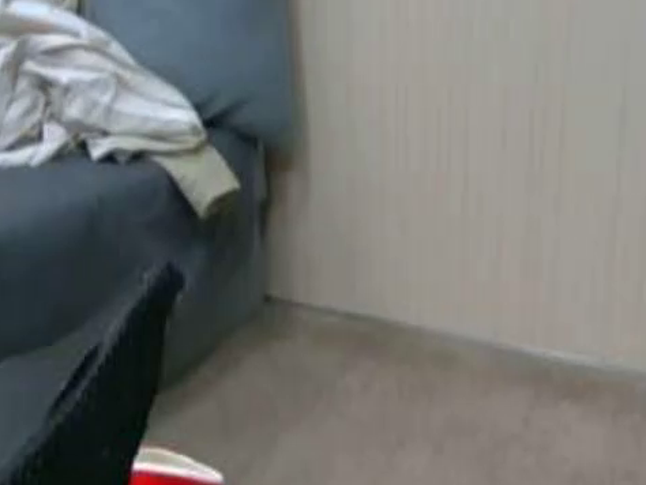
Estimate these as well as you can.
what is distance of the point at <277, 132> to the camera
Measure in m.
1.162 m

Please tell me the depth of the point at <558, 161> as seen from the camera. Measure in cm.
100.8 cm

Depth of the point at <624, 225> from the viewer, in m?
0.972 m

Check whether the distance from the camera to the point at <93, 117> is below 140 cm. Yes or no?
yes

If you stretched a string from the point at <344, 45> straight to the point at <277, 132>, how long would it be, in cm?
15.7 cm

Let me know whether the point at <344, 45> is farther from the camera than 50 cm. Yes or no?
yes

